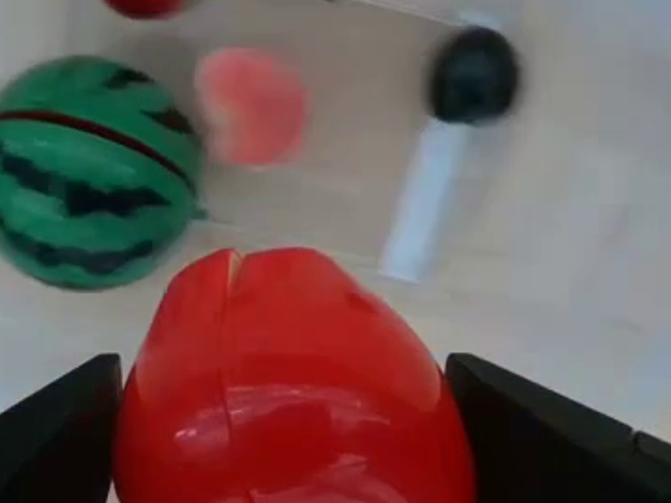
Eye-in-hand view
**Question:** distance from camera to pixel column 77, row 296?
(1) 87.2 cm
(2) 43.1 cm
(3) 21.3 cm
**Answer:** 3

**Question:** Identify whichever of pixel column 41, row 149 and pixel column 435, row 257 lies farther from the camera.
(1) pixel column 41, row 149
(2) pixel column 435, row 257
**Answer:** 2

**Question:** How much farther away does pixel column 422, row 262 sit than pixel column 311, row 54?
(1) 1.7 cm
(2) 2.8 cm
**Answer:** 2

**Question:** Between pixel column 88, row 424 and the green striped ball at column 88, row 171, which is at greater depth?
(1) pixel column 88, row 424
(2) the green striped ball at column 88, row 171
**Answer:** 2

**Question:** Pixel column 342, row 461 to the green striped ball at column 88, row 171, how far?
(1) 8.8 cm
(2) 14.5 cm
(3) 3.3 cm
(4) 5.4 cm
**Answer:** 1

**Question:** From the camera's point of view, is pixel column 342, row 461 more than 20 cm away?
(1) No
(2) Yes
**Answer:** 1

**Question:** What distance is there between pixel column 435, row 257 and pixel column 311, row 54?
(1) 3.7 cm
(2) 7.5 cm
**Answer:** 2

